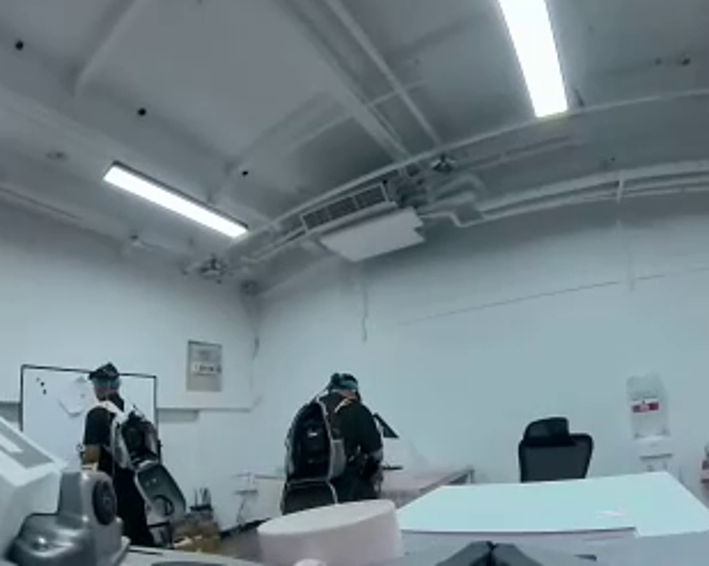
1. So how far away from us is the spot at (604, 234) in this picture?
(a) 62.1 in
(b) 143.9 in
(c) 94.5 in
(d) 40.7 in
(c) 94.5 in
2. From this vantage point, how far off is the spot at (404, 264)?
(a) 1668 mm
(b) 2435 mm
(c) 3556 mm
(c) 3556 mm
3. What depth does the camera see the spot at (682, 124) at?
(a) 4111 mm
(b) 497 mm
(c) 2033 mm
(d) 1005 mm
(c) 2033 mm
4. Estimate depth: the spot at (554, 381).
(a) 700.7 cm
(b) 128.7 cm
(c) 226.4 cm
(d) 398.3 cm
(c) 226.4 cm
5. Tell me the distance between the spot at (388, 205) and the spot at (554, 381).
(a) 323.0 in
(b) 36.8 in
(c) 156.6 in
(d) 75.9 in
(d) 75.9 in
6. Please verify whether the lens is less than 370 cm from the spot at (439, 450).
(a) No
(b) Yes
(b) Yes
